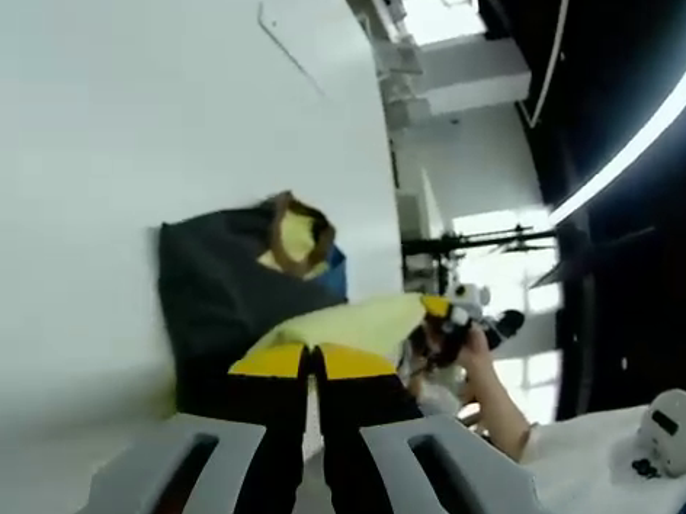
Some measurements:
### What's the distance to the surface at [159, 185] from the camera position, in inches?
7.1 in

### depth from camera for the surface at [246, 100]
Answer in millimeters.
279 mm

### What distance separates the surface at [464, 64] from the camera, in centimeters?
354.9 cm

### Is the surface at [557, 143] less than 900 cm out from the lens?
Yes

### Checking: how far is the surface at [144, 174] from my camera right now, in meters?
0.168 m

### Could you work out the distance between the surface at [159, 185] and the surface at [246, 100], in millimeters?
153 mm

